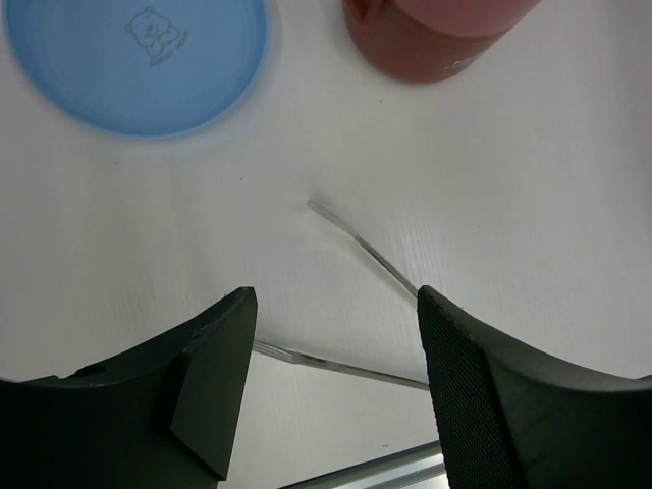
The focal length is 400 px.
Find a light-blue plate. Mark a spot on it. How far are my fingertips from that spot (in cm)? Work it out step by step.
Where the fingertips would meet: at (333, 296), depth ≈ 14.9 cm
Light-blue plate: at (155, 68), depth ≈ 33.4 cm
Forward = object depth - fingertip depth = 33.4 - 14.9 = 18.5 cm
Right of the fingertips ≈ -15.0 cm
Down from the fingertips ≈ -16.9 cm
Straight-line distance = √(forward² + right² + down²) = √(18.5² + (-15.0)² + (-16.9)²) = 29.2 cm
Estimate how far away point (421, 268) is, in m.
0.371
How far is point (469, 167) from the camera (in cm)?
38.4
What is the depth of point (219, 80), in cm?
34.2
